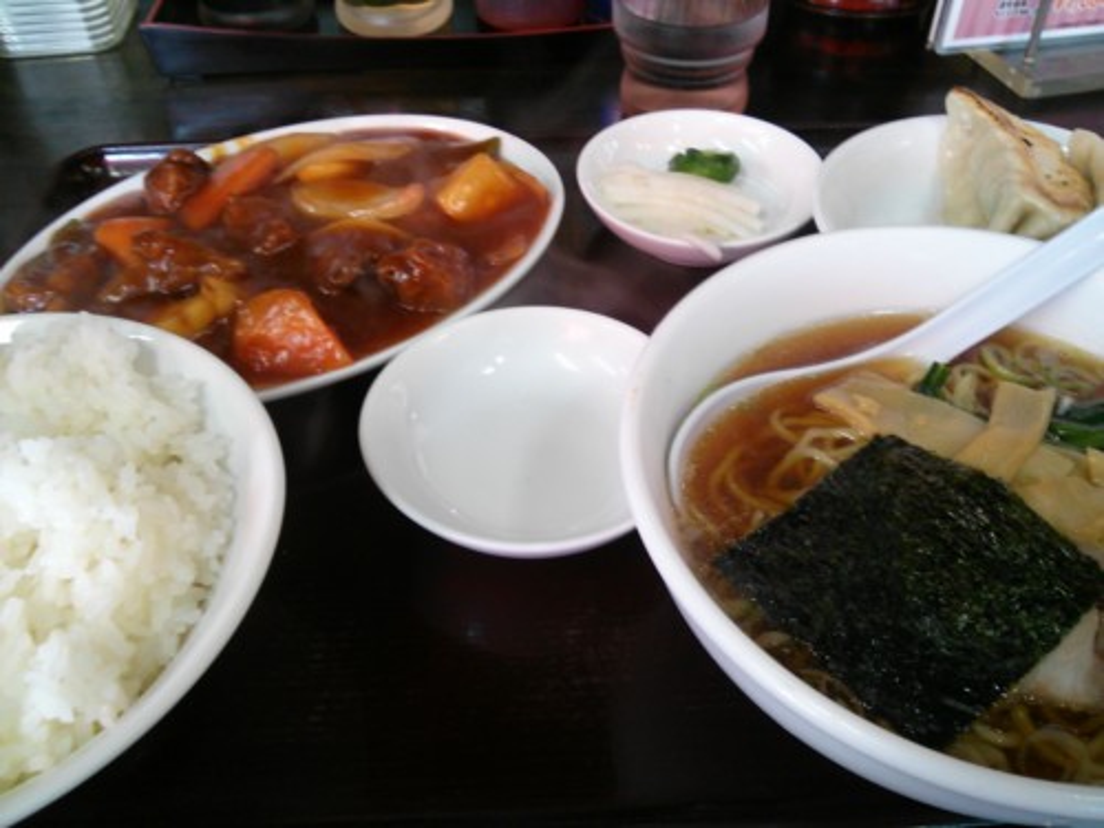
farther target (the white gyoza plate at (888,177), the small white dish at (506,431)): The white gyoza plate.
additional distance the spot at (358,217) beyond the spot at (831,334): 83 mm.
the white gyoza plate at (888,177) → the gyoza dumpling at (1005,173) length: 58 mm.
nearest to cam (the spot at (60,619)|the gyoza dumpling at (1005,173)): The spot at (60,619).
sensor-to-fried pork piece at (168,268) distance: 505 mm.
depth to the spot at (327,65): 687 mm.
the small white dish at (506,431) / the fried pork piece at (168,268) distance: 145 mm.
